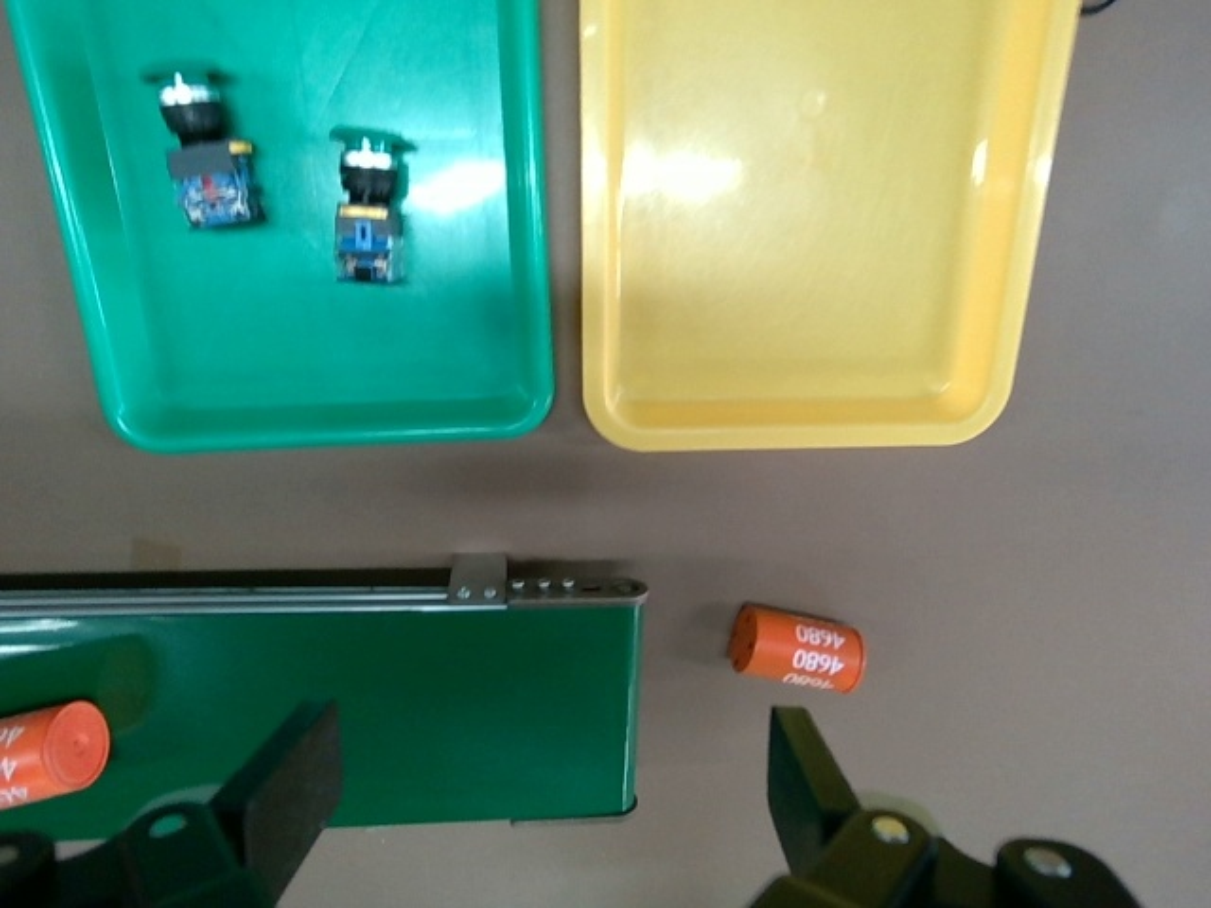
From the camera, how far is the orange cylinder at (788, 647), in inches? The distance between the lens and the orange cylinder at (788, 647) is 19.1 inches.
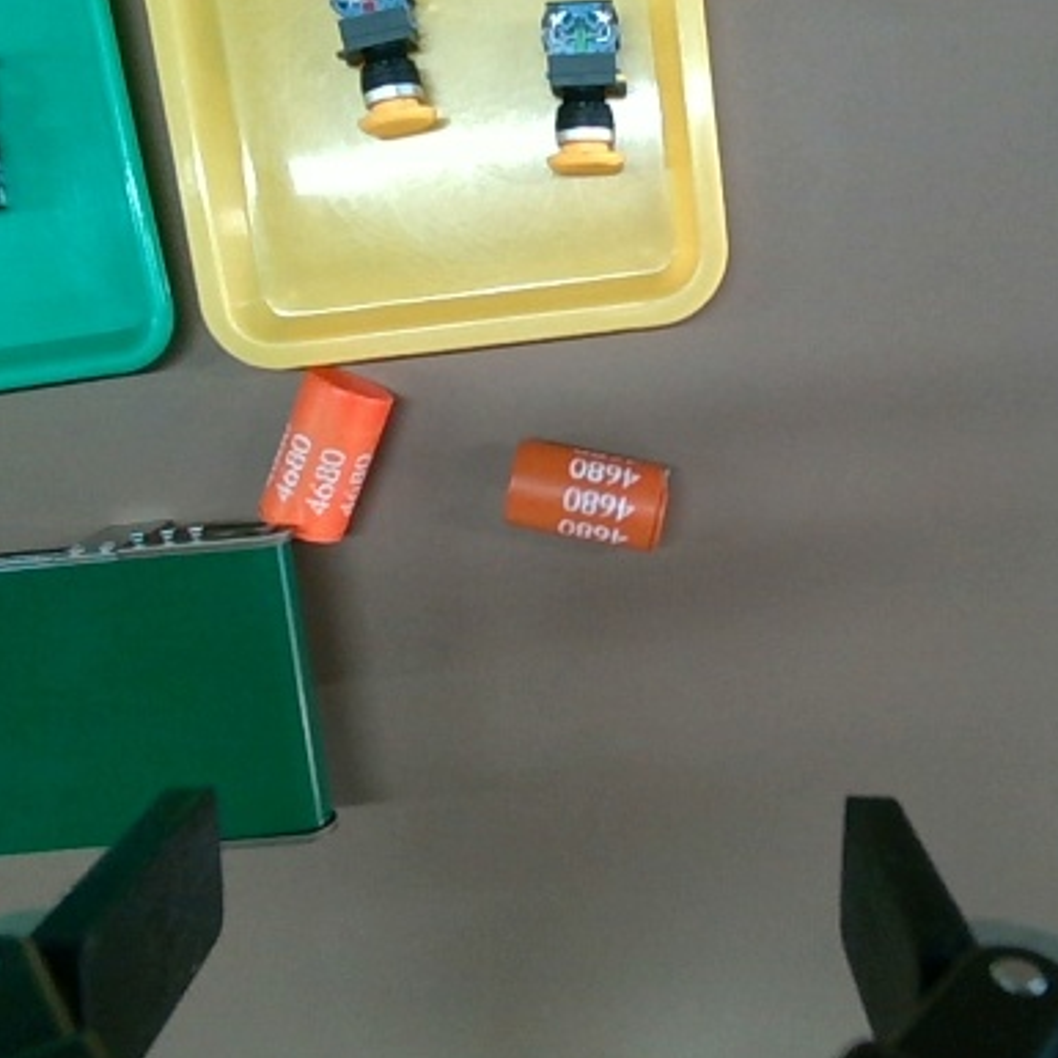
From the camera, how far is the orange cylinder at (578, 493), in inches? The distance between the lens and the orange cylinder at (578, 493) is 21.2 inches.
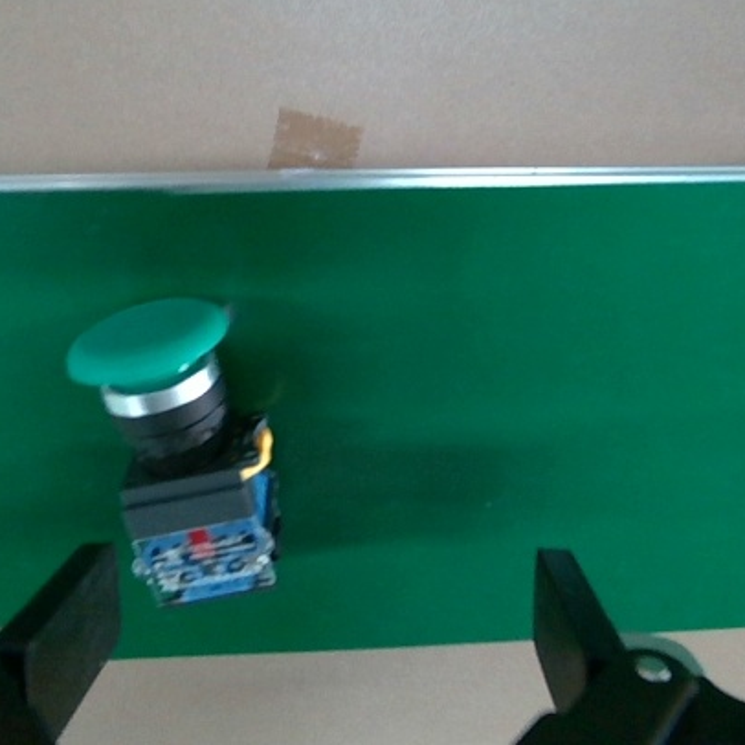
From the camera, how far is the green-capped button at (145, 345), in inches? The distance between the lens and the green-capped button at (145, 345) is 6.7 inches.
